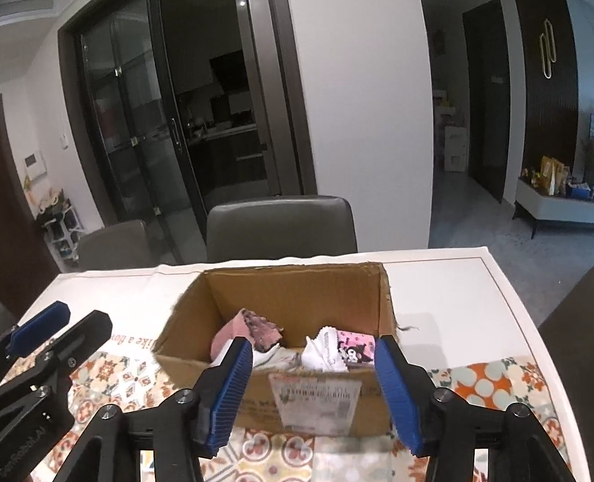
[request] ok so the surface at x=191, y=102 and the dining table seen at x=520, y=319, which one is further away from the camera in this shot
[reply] The surface at x=191, y=102
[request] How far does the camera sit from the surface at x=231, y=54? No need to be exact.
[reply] Around 9 feet
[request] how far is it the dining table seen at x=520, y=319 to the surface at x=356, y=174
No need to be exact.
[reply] Around 4 feet
